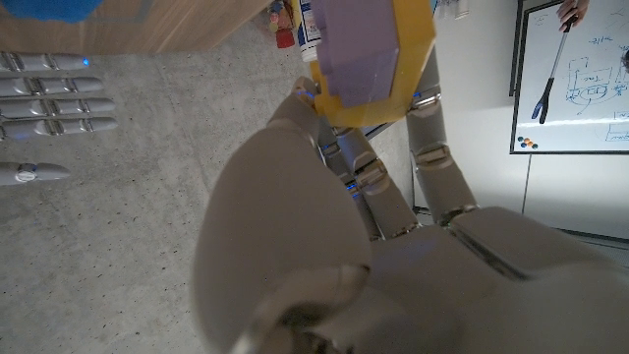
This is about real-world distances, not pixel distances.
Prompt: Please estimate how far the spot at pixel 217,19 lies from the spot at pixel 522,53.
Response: 67.5 inches.

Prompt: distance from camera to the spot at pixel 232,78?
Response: 33.0 inches.

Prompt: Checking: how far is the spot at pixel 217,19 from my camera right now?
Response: 21.0 inches.

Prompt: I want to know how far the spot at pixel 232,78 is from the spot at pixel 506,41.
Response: 72.5 inches.

